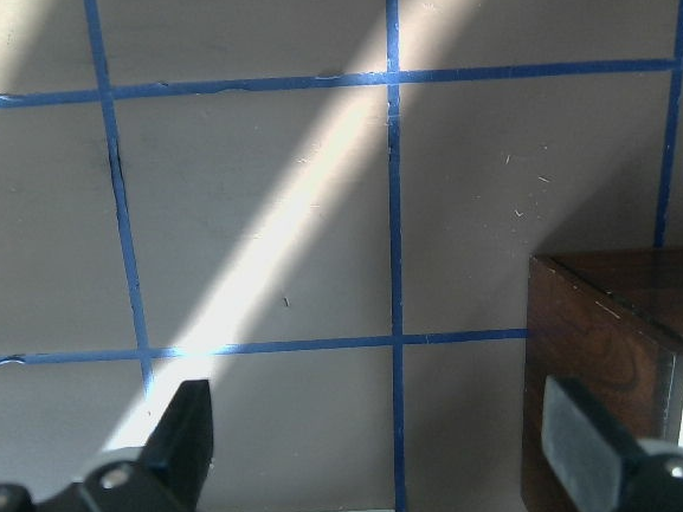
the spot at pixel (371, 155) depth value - 0.47m
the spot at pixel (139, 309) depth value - 0.50m
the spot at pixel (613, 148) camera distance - 0.47m
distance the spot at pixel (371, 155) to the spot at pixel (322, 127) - 0.05m
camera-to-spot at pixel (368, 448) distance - 0.55m
